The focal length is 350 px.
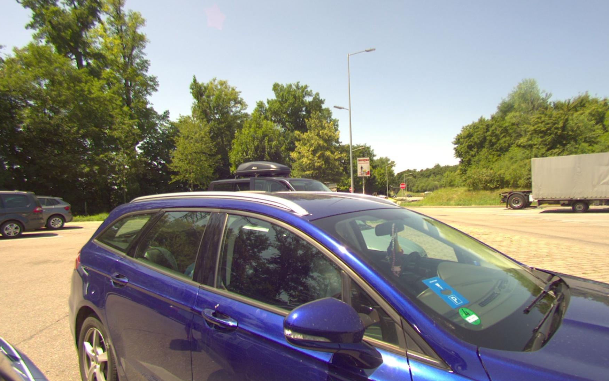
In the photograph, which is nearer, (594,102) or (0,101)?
(0,101)

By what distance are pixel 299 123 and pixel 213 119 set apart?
28.1 metres

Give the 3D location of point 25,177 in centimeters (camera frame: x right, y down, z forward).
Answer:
(-2020, -91, 2481)

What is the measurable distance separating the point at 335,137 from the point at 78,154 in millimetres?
20320

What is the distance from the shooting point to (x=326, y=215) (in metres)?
2.48

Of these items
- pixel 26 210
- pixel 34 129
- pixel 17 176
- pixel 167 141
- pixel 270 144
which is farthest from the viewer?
pixel 167 141

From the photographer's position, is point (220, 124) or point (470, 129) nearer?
point (220, 124)

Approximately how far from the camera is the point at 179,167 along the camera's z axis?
30.6 m

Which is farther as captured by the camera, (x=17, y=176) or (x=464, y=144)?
(x=464, y=144)

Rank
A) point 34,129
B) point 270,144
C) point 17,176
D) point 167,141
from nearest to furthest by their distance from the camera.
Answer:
1. point 34,129
2. point 17,176
3. point 270,144
4. point 167,141

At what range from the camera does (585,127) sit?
119ft

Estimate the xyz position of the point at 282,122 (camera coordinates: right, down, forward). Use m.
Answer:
(-4.50, -13.17, 69.86)

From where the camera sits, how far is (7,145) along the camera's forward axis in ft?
74.9

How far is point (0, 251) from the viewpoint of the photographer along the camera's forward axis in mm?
9548

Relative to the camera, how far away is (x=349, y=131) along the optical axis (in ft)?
89.4

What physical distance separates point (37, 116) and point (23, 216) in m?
14.3

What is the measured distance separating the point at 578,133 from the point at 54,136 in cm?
4866

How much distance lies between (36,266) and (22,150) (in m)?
22.5

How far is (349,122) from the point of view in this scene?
27.2 m

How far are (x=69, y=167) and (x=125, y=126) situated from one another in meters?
5.35

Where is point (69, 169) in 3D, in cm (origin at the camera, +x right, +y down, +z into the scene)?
(-1793, -153, 2616)

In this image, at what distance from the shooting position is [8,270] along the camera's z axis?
7.02 meters

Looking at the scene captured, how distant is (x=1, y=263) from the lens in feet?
25.4
